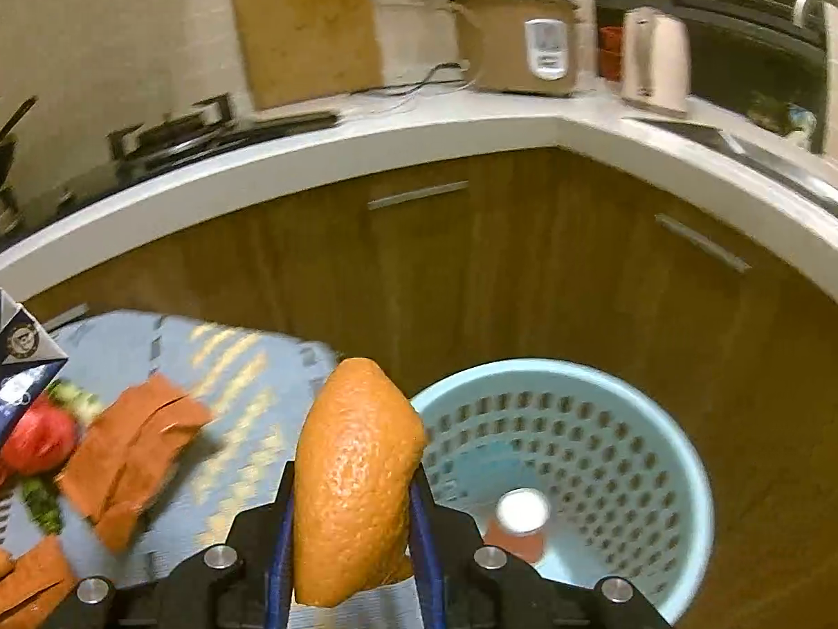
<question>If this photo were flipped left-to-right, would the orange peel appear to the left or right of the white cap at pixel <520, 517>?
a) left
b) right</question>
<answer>b)</answer>
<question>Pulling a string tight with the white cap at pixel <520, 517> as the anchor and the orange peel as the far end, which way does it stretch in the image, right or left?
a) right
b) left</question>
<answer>b)</answer>
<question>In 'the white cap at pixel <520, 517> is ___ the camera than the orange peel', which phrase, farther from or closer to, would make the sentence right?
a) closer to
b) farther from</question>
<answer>b)</answer>
